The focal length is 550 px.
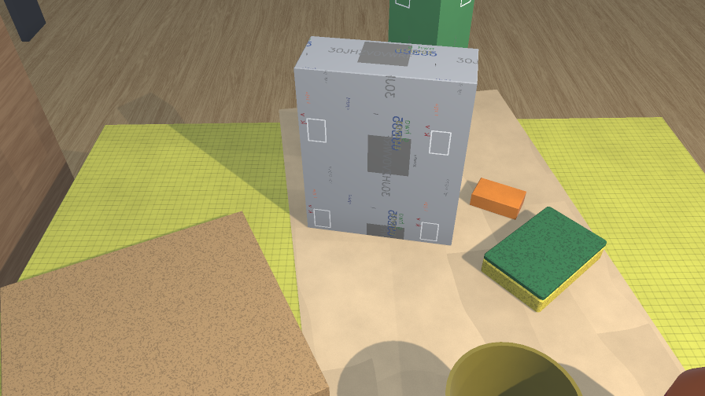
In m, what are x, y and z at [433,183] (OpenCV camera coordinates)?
(0.079, -0.014, 0.541)

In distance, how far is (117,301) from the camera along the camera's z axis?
512 mm

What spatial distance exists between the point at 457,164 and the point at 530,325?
166mm

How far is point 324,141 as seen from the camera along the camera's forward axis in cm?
53.1

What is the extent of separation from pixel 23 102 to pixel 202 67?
1.981 metres

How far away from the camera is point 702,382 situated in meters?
0.348

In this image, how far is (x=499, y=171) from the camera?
687mm

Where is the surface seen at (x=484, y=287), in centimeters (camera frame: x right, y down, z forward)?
(13.1, 8.9, 55.3)

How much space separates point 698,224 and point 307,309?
443mm

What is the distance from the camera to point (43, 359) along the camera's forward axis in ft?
1.534

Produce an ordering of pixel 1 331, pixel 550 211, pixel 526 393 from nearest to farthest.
pixel 526 393
pixel 1 331
pixel 550 211

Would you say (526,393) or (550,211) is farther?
(550,211)

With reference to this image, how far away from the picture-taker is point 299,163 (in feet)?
2.303

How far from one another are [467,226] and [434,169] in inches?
4.57

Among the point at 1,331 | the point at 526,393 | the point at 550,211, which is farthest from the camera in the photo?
the point at 550,211

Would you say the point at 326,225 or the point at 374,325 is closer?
the point at 374,325

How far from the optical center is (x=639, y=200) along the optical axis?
646 millimetres

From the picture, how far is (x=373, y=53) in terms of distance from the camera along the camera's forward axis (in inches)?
19.78

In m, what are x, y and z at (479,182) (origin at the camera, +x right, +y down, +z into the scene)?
(0.147, -0.018, 0.643)

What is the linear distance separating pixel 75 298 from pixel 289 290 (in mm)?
198

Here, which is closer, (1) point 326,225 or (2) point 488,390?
(2) point 488,390

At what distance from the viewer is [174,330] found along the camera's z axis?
0.488 m

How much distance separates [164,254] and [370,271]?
0.208 m
